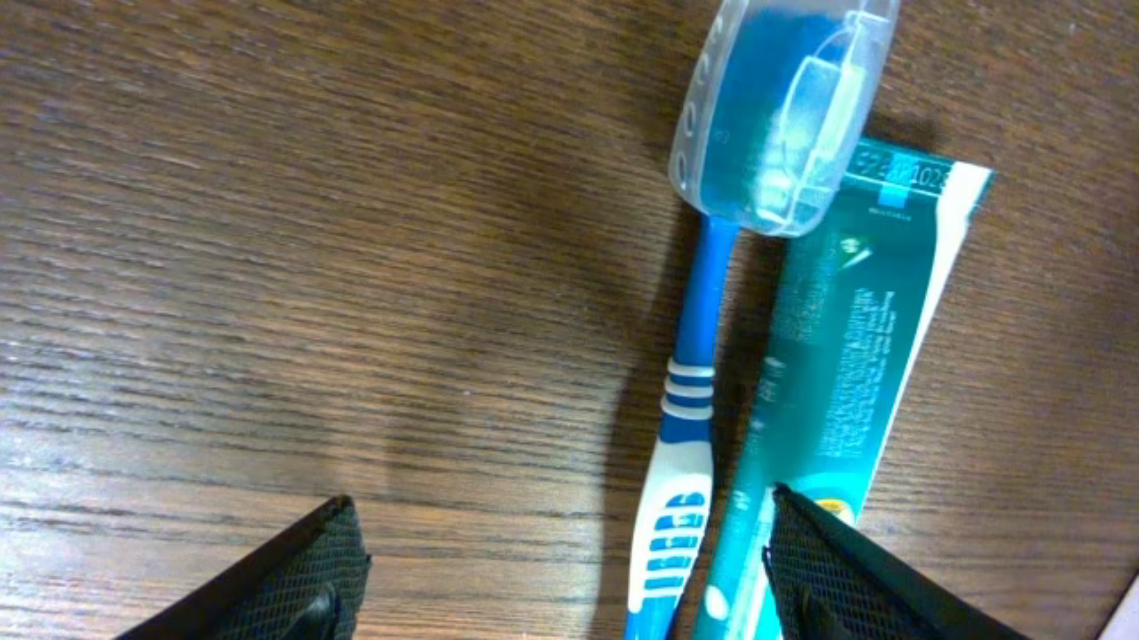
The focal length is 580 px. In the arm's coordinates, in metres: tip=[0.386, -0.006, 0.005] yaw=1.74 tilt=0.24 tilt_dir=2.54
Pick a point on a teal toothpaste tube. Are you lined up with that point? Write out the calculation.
Teal toothpaste tube: at (867, 267)
Spot straight below the gripper: (550, 472)
Gap right in the image ≈ 0.054 m
Gap up in the image ≈ 0.041 m
Image right, in the arm's axes = (cos(yaw), sin(yaw)) = (cos(1.74), sin(1.74)) = (-0.168, 0.986)
Image up, in the arm's axes = (-sin(yaw), cos(yaw)) = (-0.986, -0.168)
Move = gap right · image right + gap up · image up = 0.054 · (-0.168, 0.986) + 0.041 · (-0.986, -0.168) = (-0.049, 0.046) m
Target = tip + move = (0.386, -0.006) + (-0.049, 0.046) = (0.337, 0.040) m
Length of the move = √((-0.049)² + 0.046²) = 0.067 m
Lined up (within 0.02 m)? 0.067 ≥ 0.02, so no
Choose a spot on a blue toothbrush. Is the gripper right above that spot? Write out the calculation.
Blue toothbrush: at (792, 59)
Spot straight below the gripper: (550, 472)
Gap right in the image ≈ 0.028 m
Gap up in the image ≈ 0.071 m
Image right, in the arm's axes = (cos(yaw), sin(yaw)) = (cos(1.74), sin(1.74)) = (-0.168, 0.986)
Image up, in the arm's axes = (-sin(yaw), cos(yaw)) = (-0.986, -0.168)
Move = gap right · image right + gap up · image up = 0.028 · (-0.168, 0.986) + 0.071 · (-0.986, -0.168) = (-0.075, 0.016) m
Target = tip + move = (0.386, -0.006) + (-0.075, 0.016) = (0.311, 0.010) m
Length of the move = √((-0.075)² + 0.016²) = 0.077 m
Lined up (within 0.02 m)? 0.077 ≥ 0.02, so no
